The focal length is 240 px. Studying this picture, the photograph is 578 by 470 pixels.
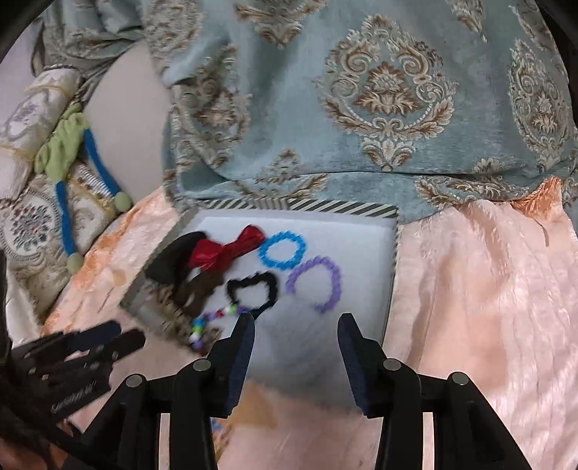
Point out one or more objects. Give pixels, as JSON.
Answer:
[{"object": "blue bracelet", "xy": [282, 250]}]

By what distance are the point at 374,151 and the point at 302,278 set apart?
217 millimetres

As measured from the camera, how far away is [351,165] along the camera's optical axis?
0.34m

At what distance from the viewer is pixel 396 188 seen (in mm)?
317

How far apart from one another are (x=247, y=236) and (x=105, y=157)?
711mm

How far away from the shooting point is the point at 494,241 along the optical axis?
0.672ft

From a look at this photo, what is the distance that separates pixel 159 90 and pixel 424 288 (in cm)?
63.8

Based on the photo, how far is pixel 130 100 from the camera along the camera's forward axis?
46.2 centimetres

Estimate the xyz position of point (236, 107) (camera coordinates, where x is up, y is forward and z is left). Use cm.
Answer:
(23.0, 37.3, 9.3)

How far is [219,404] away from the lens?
56 mm

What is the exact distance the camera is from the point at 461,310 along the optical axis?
0.551ft

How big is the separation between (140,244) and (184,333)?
289mm

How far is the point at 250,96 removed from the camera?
0.34 metres

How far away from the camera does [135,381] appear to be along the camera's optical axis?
2.24 inches

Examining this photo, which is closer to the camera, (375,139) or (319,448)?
(319,448)

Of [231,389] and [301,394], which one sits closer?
[231,389]

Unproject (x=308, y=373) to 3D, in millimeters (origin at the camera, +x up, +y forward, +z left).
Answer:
(-120, 180, -17)

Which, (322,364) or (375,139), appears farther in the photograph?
(375,139)
